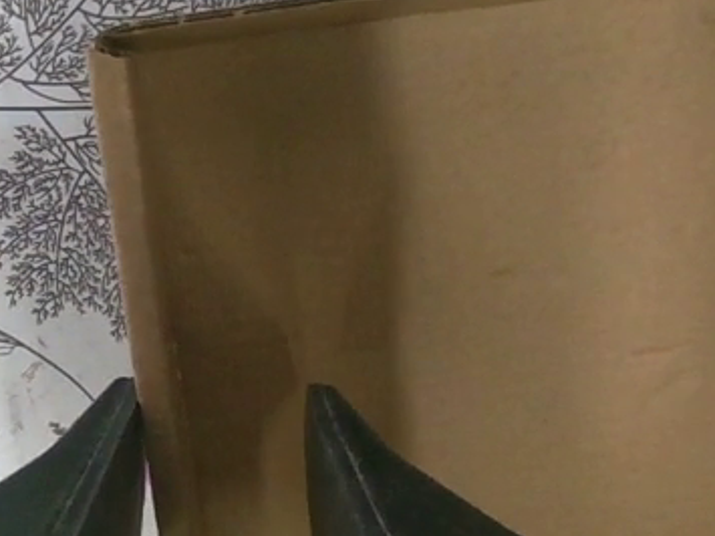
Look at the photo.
> Tell me how far into the scene the spot at pixel (236, 202) sits, measured from the camera. In m, please.
About 0.165 m from the camera.
> Depth of the spot at pixel (564, 442) from the viewer (m)?
It's 0.180 m away.
> What's the depth to the spot at pixel (558, 93) (m)?
Approximately 0.165 m.
> What's the distance from my viewpoint to the spot at pixel (579, 144) (m)?
The spot at pixel (579, 144) sits about 0.167 m away.
> does the spot at pixel (345, 367) exceed 0.3 m in distance from the camera
(yes/no)
no
> What's the length of the vector from the spot at pixel (135, 71) to the spot at pixel (192, 206) (m)?
The distance is about 0.027 m.
> Depth estimate for the spot at pixel (135, 71), please. In m, please.
About 0.157 m.
